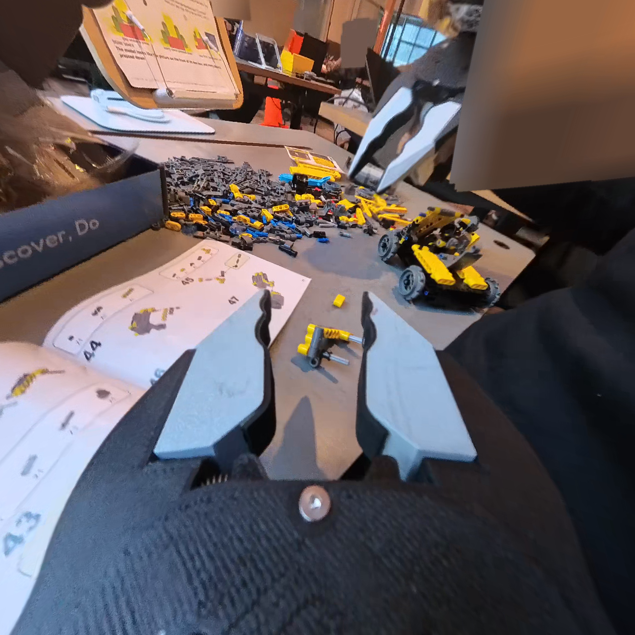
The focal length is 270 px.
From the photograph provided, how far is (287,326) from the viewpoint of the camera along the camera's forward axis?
238 millimetres

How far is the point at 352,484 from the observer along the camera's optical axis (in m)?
0.05

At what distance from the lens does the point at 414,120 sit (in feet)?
0.96

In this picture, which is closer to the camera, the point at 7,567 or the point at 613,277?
the point at 7,567

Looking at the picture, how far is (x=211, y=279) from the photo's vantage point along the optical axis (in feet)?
0.83

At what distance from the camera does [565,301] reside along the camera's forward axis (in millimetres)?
196

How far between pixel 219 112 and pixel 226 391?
2827mm

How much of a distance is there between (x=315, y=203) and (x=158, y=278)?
271 millimetres

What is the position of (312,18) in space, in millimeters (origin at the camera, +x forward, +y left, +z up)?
(4979, 96, 5597)

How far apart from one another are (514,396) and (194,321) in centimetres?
22.9

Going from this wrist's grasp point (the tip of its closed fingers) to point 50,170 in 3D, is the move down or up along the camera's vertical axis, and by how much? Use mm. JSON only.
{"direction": "up", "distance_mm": 113}

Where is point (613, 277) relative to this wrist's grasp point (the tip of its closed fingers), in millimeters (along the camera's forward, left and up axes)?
(22, -194, 11)

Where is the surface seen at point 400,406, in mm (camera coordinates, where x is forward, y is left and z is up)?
(73, -23, -24)

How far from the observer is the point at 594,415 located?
0.457 ft

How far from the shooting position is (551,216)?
343 millimetres

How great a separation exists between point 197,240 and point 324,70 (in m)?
5.35

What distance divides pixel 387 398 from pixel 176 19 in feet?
2.21

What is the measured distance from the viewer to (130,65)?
0.37 m

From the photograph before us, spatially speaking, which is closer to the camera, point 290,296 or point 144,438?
point 144,438

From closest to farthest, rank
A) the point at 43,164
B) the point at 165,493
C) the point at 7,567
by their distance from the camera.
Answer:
1. the point at 165,493
2. the point at 7,567
3. the point at 43,164

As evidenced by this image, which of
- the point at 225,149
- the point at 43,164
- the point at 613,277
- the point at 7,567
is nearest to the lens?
the point at 7,567

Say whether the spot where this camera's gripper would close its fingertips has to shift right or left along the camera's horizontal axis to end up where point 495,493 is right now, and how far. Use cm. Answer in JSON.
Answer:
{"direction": "right", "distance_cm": 3.7}

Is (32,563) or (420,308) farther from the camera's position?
(420,308)

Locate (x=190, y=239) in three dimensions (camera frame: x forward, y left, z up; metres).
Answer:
(0.290, 0.138, 0.085)

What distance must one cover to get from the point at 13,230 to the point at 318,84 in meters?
2.37

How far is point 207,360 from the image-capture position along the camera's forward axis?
3.43 inches

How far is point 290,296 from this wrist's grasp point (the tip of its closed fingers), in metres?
0.12
